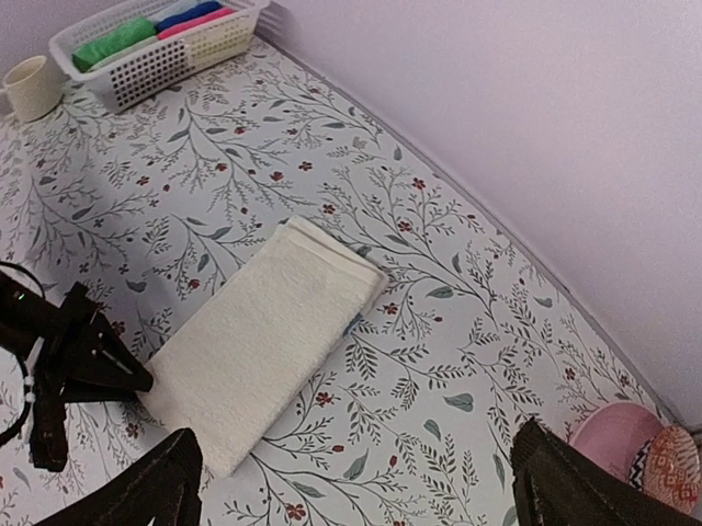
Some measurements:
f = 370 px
Depth of point (653, 119) from the viewer?
A. 44 cm B. 25 cm C. 138 cm D. 78 cm
B
Tell me the distance from the viewpoint to point (122, 109).
A. 29 cm B. 47 cm
B
Range to point (455, 326)?
A. 37 cm B. 18 cm
A
If I'm looking through this camera, how far away is point (45, 148)?
A. 71 cm B. 43 cm
B
